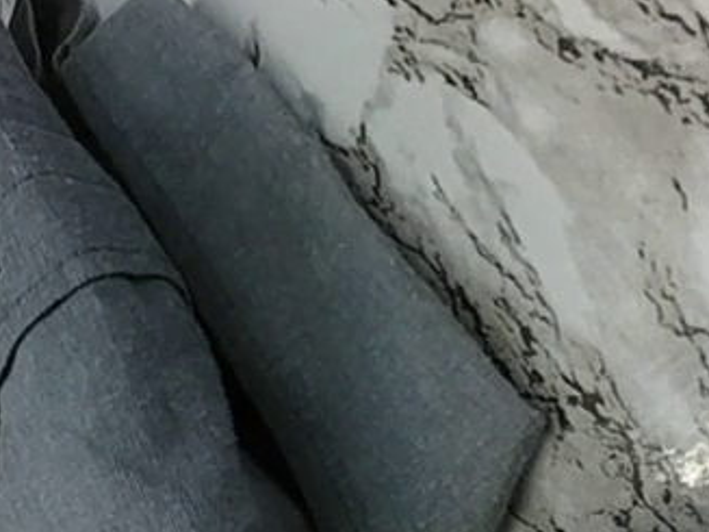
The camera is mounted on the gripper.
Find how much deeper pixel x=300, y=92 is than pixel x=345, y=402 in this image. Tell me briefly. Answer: Around 1.1 in deeper.
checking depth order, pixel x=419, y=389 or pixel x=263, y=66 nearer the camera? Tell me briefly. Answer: Pixel x=419, y=389 is closer.
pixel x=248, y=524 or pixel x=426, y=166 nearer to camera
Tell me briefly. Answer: That would be pixel x=248, y=524.
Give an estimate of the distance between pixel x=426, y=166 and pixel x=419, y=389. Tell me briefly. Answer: Roughly 1.5 in in a straight line.
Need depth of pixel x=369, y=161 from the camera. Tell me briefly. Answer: Pixel x=369, y=161 sits about 5.5 in away.
